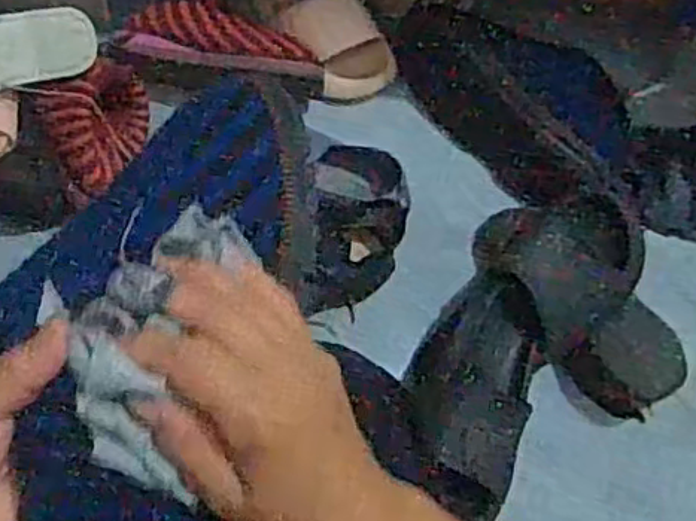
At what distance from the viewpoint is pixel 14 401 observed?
0.321m

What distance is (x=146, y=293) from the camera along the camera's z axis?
1.134 feet

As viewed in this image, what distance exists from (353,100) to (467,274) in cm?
23.1

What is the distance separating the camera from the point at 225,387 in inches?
13.16

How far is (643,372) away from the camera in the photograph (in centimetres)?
91.3

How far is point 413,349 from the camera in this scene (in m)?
0.899

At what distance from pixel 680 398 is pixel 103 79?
26.27 inches

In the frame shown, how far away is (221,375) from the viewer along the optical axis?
13.14 inches

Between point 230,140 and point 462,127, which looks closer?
point 230,140

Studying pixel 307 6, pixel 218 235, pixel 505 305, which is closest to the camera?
pixel 218 235

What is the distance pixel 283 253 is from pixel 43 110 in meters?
0.289

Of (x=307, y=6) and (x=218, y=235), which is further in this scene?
(x=307, y=6)

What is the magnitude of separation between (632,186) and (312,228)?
1.135 ft

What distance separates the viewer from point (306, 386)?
0.346 m

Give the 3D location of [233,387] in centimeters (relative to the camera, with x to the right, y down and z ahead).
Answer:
(-4.6, 5.0, 33.5)

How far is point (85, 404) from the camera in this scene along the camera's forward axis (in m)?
0.326

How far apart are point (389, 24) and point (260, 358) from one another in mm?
685

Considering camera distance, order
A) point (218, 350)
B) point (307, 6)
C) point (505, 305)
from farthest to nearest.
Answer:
point (307, 6) > point (505, 305) > point (218, 350)

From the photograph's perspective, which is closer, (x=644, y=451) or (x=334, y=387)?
(x=334, y=387)

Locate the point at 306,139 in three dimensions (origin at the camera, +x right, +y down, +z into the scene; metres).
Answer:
(-0.045, -0.129, 0.900)

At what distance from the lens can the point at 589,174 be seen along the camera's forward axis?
957 millimetres

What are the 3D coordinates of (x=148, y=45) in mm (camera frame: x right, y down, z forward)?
(-206, -223, 851)

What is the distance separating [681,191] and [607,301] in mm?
173
